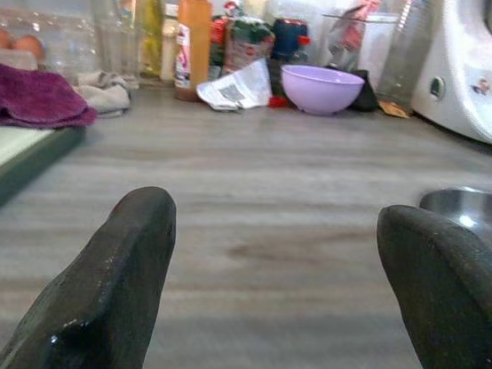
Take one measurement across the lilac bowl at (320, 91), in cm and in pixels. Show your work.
True span ≈ 12.3 cm
Opposite edges: (282, 85), (356, 97)
Apparent span = sqrt((356 - 282)^2 + (97 - 85)^2) = 75 px
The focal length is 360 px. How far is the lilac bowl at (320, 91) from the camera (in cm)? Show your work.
Depth = focal length * true span / apparent span = 360 * 12.3 / 75 = 59.0 cm
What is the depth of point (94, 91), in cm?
46.2
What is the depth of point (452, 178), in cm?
41.8
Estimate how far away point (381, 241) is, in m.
0.104
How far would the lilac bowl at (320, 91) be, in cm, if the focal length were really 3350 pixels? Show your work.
Depth = focal length * true span / apparent span = 3350 * 12.3 / 75 = 549.4 cm
